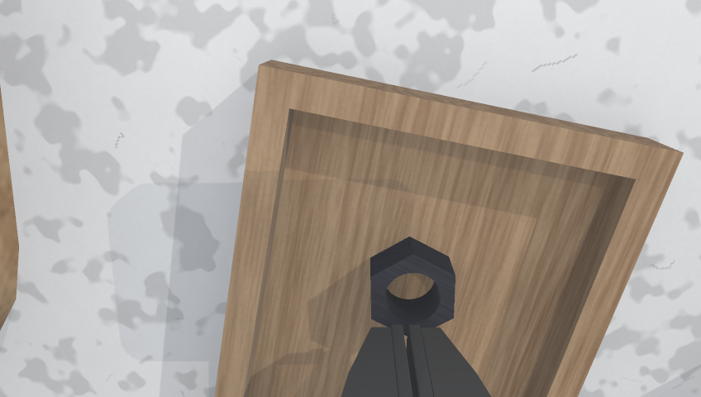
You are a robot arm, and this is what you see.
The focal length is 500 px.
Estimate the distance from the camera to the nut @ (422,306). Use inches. 4 inches.
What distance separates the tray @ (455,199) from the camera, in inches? 4 inches.
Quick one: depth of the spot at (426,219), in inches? The spot at (426,219) sits about 4 inches away.
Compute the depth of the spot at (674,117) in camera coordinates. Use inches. Maybe 4 inches.
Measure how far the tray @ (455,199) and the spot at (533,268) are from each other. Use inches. Around 1 inch, point to point.
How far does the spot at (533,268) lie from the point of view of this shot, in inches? It's roughly 4 inches from the lens.
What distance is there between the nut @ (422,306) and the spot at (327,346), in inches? Somewhere around 1 inch.
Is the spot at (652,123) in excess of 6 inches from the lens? no
